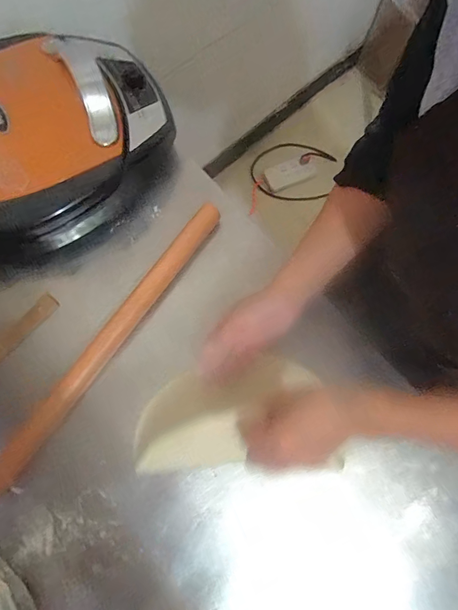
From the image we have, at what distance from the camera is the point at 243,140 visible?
1.486 meters

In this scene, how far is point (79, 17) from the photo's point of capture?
0.804 metres

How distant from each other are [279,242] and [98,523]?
111.0 cm

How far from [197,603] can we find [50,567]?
0.196 metres

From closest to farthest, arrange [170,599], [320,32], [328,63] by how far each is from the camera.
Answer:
[170,599] → [320,32] → [328,63]

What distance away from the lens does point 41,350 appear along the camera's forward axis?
600mm

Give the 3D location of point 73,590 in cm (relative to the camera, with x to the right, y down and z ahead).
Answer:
(-20.0, 36.8, 49.7)

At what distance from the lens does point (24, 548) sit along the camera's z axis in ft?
1.658

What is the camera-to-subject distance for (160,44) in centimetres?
96.0

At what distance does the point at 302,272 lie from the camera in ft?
1.469

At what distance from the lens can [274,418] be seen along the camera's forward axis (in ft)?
1.243

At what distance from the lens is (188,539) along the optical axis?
1.685 ft

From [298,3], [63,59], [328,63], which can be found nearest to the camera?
[63,59]

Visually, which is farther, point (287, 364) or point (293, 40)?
point (293, 40)

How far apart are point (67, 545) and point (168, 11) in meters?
1.065

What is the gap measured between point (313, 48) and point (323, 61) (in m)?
0.081

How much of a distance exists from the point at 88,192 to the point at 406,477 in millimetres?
577

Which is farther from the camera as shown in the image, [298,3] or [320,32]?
[320,32]

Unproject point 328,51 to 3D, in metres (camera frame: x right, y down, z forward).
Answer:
(0.339, -0.861, 1.364)

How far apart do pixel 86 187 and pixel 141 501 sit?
0.429 metres

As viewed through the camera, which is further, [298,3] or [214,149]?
[214,149]

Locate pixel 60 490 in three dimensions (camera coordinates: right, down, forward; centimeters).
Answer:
(-22.5, 24.9, 52.2)

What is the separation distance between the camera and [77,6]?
2.547 ft
